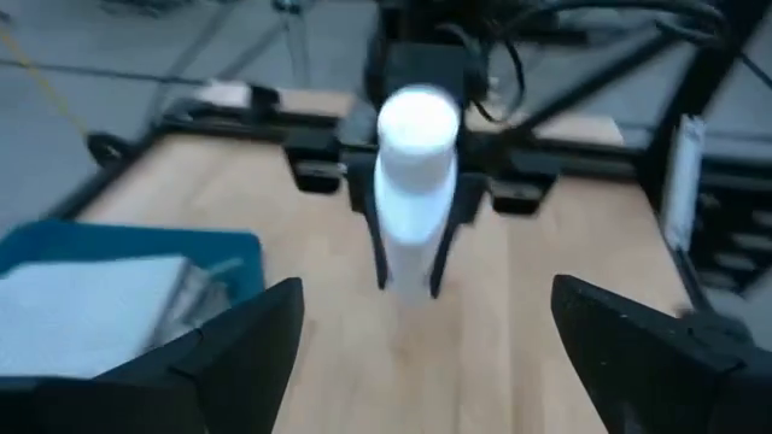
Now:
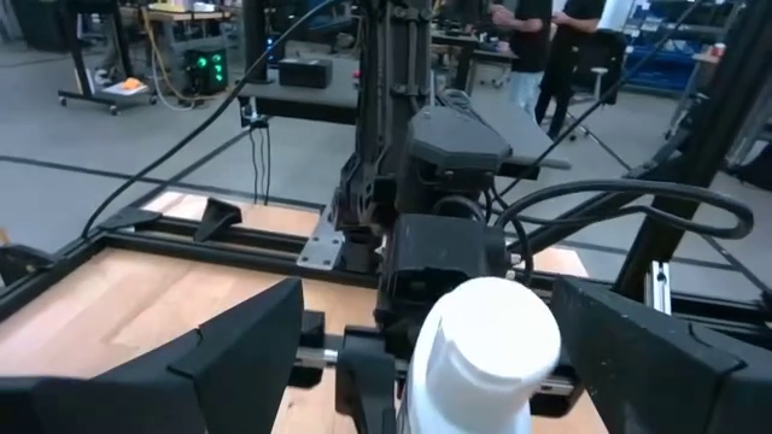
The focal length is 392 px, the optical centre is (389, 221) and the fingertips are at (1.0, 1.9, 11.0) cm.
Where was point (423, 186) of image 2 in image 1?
[421, 14]
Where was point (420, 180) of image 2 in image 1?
[418, 8]
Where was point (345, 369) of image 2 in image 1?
[353, 178]
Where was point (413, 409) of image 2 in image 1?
[375, 186]
